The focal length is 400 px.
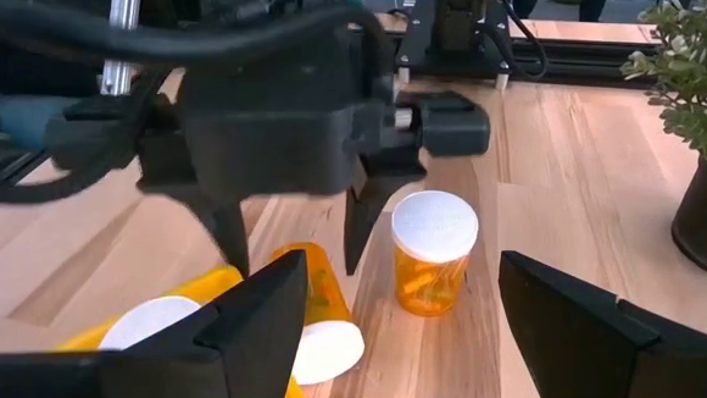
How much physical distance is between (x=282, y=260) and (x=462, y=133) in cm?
10.5

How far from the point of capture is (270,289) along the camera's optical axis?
8.1 cm

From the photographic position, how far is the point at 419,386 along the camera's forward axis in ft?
0.68

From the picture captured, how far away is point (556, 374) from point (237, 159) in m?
0.09

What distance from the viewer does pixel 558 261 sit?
10.09 inches

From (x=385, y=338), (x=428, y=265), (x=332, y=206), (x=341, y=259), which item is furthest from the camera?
(x=332, y=206)

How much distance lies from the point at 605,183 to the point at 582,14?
2.62 m

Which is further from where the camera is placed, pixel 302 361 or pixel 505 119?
pixel 505 119

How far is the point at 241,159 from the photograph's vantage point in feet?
0.36

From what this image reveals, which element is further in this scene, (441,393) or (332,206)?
(332,206)

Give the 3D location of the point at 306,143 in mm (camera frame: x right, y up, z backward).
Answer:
(-13, 15, -108)

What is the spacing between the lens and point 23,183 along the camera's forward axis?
35.0 cm

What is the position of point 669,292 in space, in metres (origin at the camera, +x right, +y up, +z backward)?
(0.195, -0.058, -0.234)

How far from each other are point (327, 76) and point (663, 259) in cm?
26.5

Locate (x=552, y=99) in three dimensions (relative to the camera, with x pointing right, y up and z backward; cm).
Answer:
(20.6, 10.2, -39.8)

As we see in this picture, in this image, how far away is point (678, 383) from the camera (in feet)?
0.16

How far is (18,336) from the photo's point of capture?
246 mm

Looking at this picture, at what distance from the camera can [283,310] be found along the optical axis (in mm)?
85

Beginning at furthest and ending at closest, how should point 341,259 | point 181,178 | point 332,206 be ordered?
point 332,206
point 341,259
point 181,178

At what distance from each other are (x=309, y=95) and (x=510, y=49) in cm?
38.4

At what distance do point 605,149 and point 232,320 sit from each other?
36.6 cm

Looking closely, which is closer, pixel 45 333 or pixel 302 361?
pixel 302 361

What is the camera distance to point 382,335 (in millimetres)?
229
